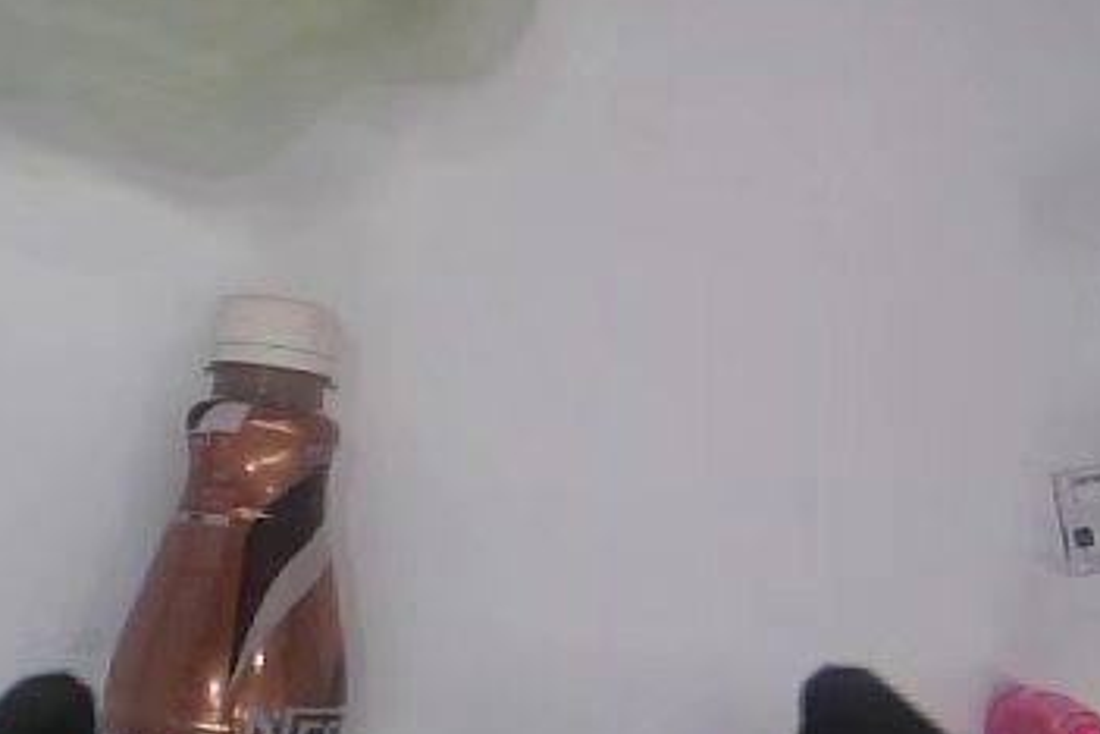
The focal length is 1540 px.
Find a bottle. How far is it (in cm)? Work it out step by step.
Location: (224, 701)
Endpoints: (121, 643), (342, 670)
Apparent size = sqrt((342 - 121)^2 + (670 - 643)^2) = 223 px
True size: about 5.2 cm
Distance = focal length * true size / apparent size = 1540 * 5.2 / 223 = 35.9 cm
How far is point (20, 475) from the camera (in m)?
0.401
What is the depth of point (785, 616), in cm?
42.2
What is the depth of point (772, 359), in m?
0.428
